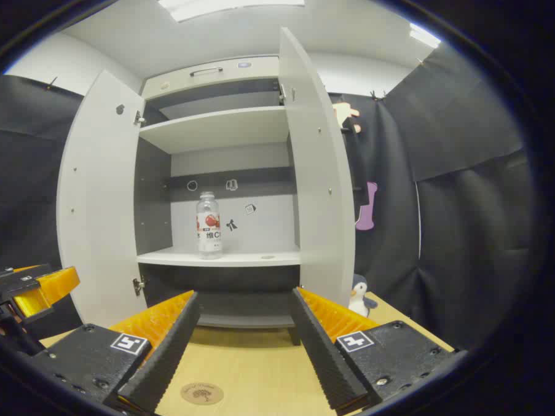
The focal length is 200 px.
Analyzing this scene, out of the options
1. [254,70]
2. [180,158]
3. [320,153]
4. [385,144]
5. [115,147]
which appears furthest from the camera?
[385,144]

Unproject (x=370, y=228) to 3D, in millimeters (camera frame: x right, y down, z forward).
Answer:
(521, 122, 1000)

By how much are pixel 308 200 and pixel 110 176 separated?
45.8cm

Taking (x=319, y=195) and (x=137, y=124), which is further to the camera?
(x=137, y=124)

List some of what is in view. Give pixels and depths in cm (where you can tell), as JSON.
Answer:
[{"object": "small penguin toy", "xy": [359, 295], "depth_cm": 47.6}, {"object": "clear bottle", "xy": [209, 226]}, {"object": "round brown coaster", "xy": [201, 393]}]

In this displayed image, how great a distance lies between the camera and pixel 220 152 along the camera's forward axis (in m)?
0.750

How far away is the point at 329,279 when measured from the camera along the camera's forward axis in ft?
0.780

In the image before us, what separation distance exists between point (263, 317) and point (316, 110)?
2.010 ft

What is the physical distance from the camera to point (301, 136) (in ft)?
1.166

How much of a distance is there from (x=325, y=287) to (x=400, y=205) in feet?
3.239

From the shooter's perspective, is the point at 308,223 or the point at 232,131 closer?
the point at 308,223

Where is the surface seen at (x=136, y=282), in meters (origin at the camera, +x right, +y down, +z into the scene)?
(-0.390, 0.242, 0.415)

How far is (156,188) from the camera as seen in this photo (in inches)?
23.79

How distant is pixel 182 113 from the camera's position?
616 millimetres

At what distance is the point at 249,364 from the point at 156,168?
0.794m

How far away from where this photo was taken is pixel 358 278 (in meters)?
0.510

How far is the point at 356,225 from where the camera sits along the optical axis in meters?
0.995

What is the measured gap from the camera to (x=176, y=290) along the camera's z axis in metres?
0.678
